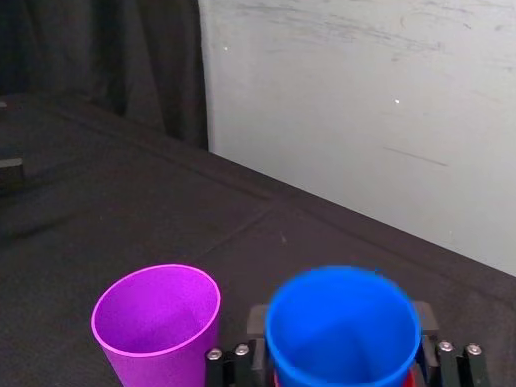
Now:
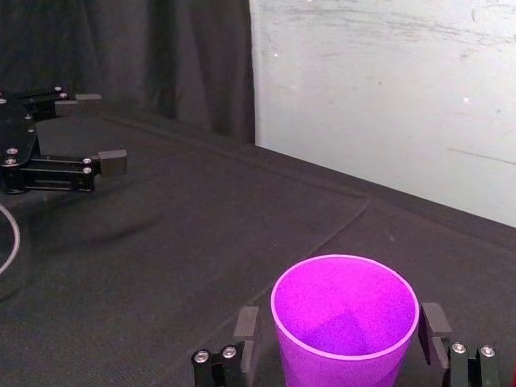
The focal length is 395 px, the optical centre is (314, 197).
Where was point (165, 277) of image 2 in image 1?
[63, 273]
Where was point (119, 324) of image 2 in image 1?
[8, 317]
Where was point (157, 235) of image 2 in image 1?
[66, 233]
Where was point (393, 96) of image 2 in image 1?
[332, 95]
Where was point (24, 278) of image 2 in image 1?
out of view
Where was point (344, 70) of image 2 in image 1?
[288, 67]
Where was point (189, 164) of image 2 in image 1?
[116, 161]
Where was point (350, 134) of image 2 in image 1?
[295, 129]
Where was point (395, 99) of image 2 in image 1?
[334, 98]
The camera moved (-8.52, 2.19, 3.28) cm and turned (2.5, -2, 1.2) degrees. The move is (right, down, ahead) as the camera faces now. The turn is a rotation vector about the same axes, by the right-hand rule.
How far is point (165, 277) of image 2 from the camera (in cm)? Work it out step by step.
Match in image 1: (63, 273)
Lens distortion: small
Corrected for the turn = (63, 273) rotated by (-2.5, 2, -1.2) degrees = (81, 294)
Parallax in x = 81 - 165 = -84 px
Pixels from centre = 81 - 314 = -233 px
Depth = (focal length * move right - pixels from centre * move ahead) / parallax = (395 * (-8.52) - (-233) * 3.28) / (-84) = (-3365.4 - (-764.24)) / (-84) = -2601.16 / (-84) = 31.0 cm
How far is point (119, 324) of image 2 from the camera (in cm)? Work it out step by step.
Match in image 1: (8, 317)
Lens distortion: small
Corrected for the turn = (8, 317) rotated by (-2.5, 2, -1.2) degrees = (28, 339)
Parallax in x = 28 - 119 = -91 px
Pixels from centre = 28 - 314 = -286 px
Depth = (focal length * move right - pixels from centre * move ahead) / parallax = (395 * (-8.52) - (-286) * 3.28) / (-91) = (-3365.4 - (-938.08)) / (-91) = -2427.32 / (-91) = 26.7 cm
